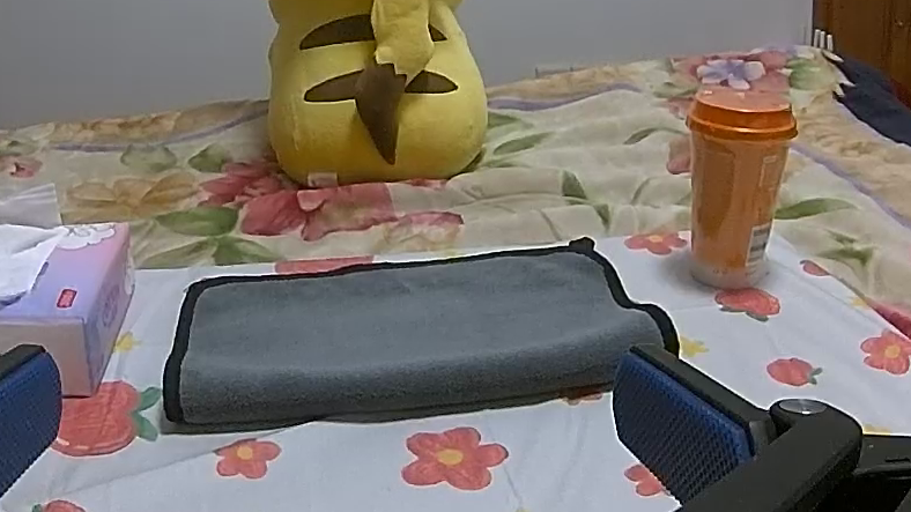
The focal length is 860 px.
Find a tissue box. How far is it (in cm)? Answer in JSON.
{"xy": [75, 305], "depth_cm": 48.9}
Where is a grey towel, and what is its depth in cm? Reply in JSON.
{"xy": [505, 326], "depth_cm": 52.8}
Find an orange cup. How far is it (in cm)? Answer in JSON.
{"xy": [742, 133], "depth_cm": 54.2}
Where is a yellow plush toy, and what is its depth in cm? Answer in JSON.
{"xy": [377, 87], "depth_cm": 82.9}
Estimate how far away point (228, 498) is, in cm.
39.8
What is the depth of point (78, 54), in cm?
184.1
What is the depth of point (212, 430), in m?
0.454
